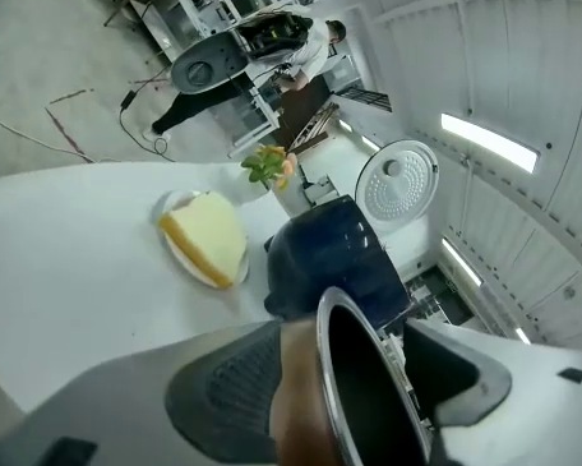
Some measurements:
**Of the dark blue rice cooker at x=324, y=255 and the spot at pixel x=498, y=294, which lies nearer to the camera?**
The dark blue rice cooker at x=324, y=255.

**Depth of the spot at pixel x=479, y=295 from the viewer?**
274.2 cm.

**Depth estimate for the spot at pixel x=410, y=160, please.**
40.2 cm.

